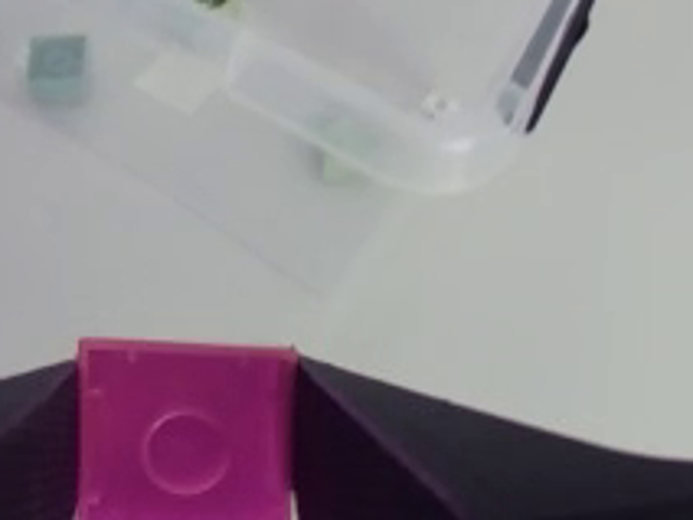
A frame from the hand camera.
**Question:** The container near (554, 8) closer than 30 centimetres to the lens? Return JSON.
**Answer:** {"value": true}

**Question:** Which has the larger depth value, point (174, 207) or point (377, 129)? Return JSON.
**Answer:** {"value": "point (174, 207)"}

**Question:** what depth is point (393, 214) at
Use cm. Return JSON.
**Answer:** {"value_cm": 37.2}

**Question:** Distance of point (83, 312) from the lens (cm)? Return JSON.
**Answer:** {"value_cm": 32.7}

